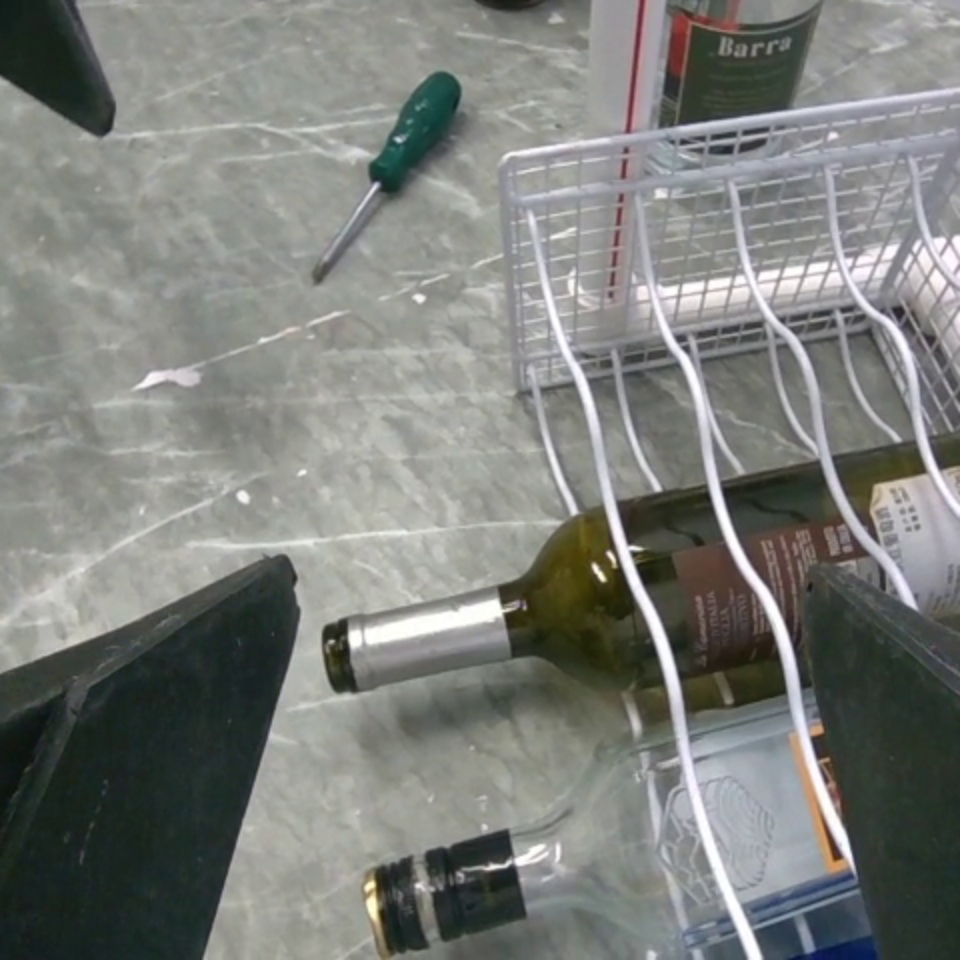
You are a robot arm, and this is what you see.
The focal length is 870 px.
If the arm slides the maroon label seen at (783, 551) to the right in the image, does that move it toward or away from the bottle seen at (559, 615)?
away from

Starting at the bottle seen at (559, 615) in the picture, which horizontal direction leads away from the maroon label seen at (783, 551), right or left?
left

